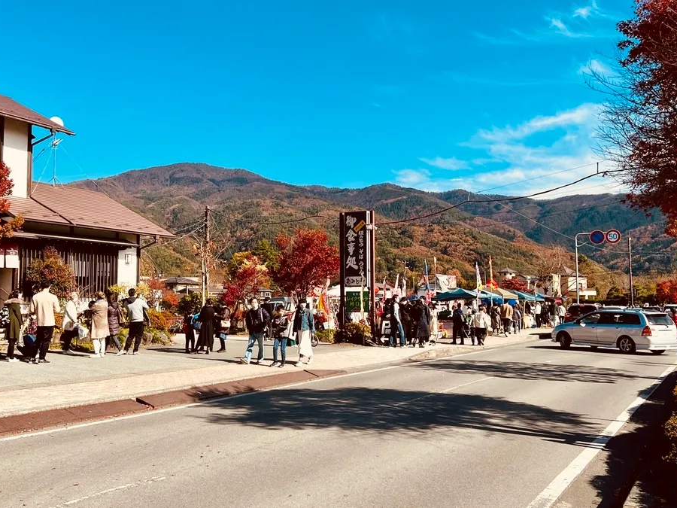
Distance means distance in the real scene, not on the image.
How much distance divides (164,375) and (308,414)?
485 centimetres

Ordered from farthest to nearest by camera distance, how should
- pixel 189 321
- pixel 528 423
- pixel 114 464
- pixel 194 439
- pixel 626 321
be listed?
pixel 626 321 → pixel 189 321 → pixel 528 423 → pixel 194 439 → pixel 114 464

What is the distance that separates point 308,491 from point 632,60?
772 cm

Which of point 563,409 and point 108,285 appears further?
point 108,285

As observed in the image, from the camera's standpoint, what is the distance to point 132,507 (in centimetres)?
507

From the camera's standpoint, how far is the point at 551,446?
7870mm

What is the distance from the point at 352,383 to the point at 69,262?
13.3 m

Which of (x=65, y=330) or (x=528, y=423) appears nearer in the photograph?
(x=528, y=423)

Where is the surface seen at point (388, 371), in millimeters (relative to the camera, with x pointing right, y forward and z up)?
(1216, 15974, -2884)

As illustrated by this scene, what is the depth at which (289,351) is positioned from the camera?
1965cm

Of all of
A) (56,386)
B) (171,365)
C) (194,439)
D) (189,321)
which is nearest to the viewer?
(194,439)

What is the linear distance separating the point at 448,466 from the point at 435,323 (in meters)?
22.3

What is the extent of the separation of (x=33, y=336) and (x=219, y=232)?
60.1 meters

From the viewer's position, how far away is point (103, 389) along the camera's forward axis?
1120 cm

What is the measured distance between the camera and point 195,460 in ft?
22.0

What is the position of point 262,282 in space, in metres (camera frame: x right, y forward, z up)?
(-4.91, 41.17, -1.84)

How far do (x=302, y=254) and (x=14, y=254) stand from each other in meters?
24.6

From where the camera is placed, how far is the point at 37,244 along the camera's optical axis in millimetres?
21342

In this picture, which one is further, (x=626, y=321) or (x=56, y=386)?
(x=626, y=321)

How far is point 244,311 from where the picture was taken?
29.1 meters

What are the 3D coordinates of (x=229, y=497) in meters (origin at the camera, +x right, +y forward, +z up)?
(-0.93, 5.44, -2.07)

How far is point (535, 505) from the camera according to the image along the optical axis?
560 cm

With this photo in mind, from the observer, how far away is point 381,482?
606 centimetres
